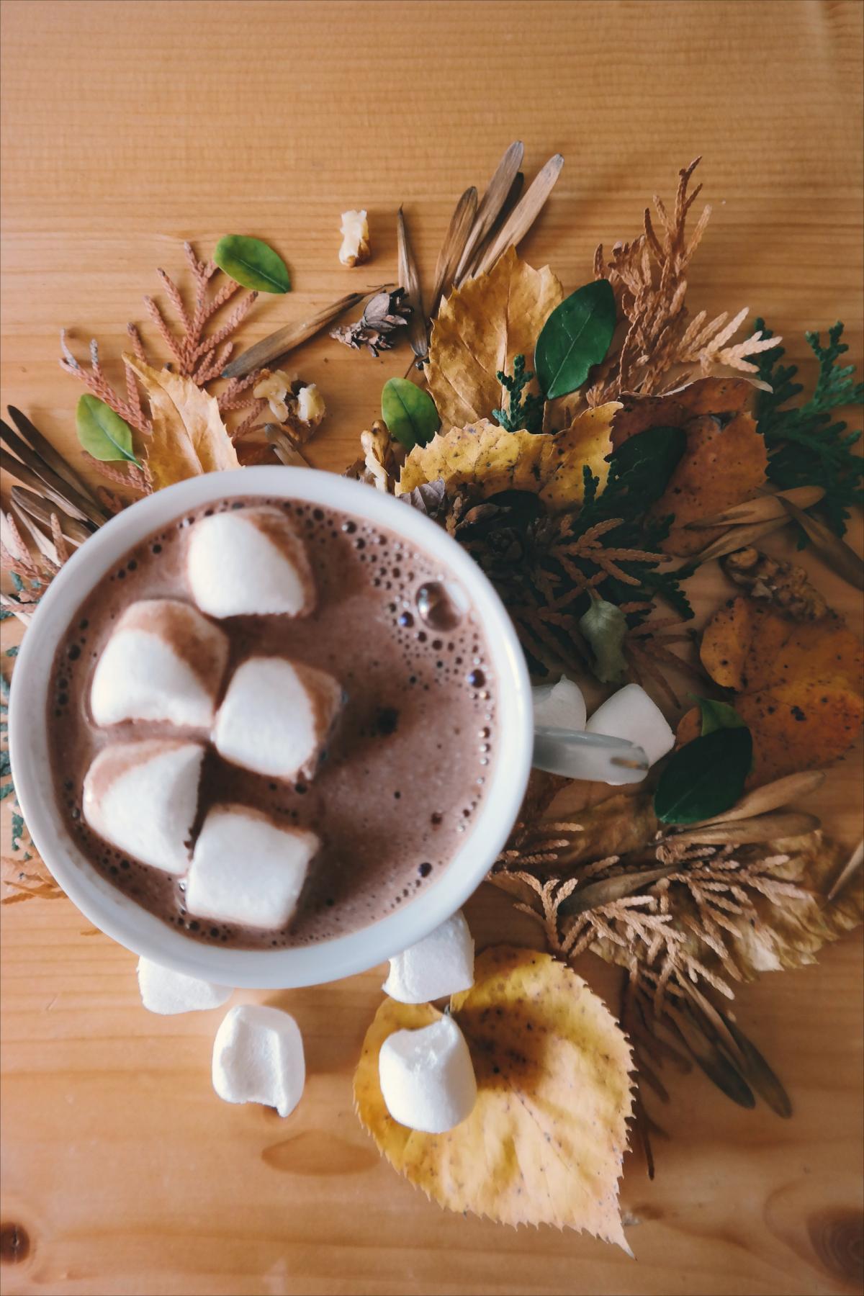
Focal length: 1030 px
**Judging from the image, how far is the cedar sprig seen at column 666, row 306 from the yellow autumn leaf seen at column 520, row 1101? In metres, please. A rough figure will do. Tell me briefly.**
roughly 0.19m

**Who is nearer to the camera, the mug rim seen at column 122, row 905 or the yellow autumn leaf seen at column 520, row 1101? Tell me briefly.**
The mug rim, it seems.

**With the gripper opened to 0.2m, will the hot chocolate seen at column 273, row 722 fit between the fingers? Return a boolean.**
true

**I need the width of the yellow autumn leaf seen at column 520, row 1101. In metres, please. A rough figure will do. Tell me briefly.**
roughly 0.07m

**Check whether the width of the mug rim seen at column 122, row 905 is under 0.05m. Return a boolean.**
false

